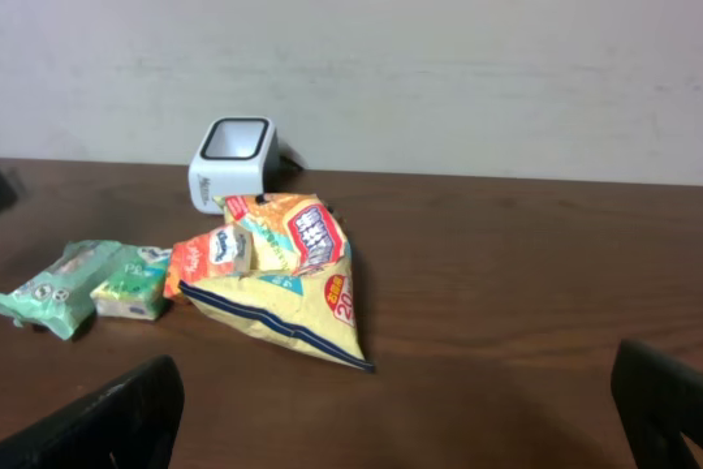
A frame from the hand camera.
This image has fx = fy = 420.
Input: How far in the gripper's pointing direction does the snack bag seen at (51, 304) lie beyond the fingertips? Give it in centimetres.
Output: 20.0 centimetres
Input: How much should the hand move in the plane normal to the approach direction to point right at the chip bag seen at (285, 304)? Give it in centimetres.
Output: 6.8 centimetres left, 8.7 centimetres down
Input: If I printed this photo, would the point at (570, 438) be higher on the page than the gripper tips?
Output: no
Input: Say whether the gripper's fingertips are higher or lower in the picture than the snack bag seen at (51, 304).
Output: lower
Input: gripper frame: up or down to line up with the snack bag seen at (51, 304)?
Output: down
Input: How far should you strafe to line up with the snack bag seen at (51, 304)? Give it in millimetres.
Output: 264 millimetres left
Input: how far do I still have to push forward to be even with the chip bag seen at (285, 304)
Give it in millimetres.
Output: 161 millimetres
